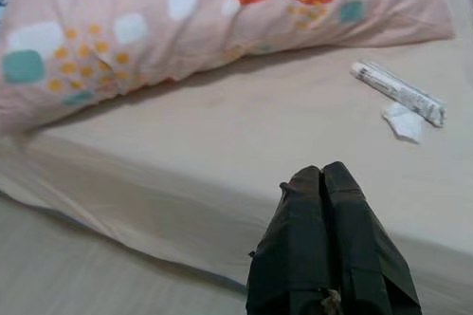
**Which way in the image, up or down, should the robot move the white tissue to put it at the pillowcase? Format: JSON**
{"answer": "up"}

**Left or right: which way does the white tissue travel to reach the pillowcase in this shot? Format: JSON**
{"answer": "left"}

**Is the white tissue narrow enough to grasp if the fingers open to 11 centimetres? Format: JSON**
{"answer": true}

